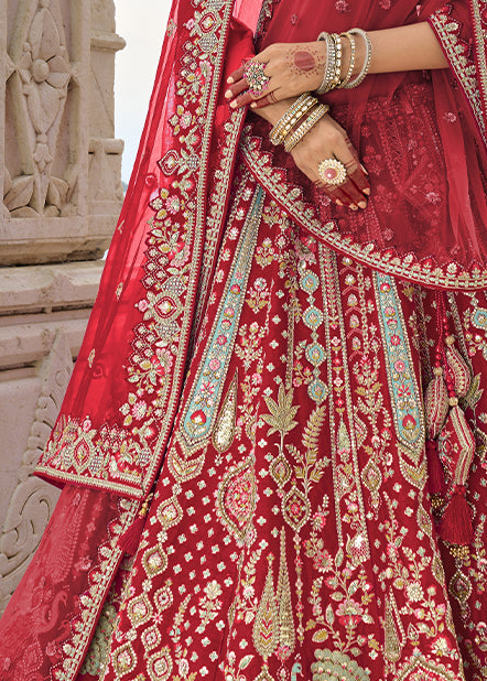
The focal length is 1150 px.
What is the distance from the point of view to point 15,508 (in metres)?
2.13

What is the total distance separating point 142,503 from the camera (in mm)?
1666

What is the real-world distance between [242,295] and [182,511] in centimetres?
32

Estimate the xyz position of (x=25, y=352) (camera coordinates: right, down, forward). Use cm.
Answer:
(-40, 2, 215)

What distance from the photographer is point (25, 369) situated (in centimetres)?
218

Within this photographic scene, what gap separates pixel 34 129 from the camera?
84.9 inches

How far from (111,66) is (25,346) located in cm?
64

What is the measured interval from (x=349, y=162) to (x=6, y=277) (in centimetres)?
78

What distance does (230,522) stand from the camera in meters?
1.58

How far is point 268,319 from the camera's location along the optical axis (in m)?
1.64

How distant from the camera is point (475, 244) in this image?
64.8 inches

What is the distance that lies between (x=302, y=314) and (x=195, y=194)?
250mm

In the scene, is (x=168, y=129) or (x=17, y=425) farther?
(x=17, y=425)

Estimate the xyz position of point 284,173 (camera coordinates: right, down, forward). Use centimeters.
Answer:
(6, -25, 170)

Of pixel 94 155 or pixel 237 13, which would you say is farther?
pixel 94 155

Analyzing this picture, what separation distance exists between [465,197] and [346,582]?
58cm

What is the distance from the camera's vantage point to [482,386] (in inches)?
65.1

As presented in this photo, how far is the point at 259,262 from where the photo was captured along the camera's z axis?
1674 mm

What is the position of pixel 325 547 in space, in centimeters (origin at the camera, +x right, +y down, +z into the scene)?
(11, 28, 158)

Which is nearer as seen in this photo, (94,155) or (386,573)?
(386,573)

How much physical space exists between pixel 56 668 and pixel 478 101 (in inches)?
41.2
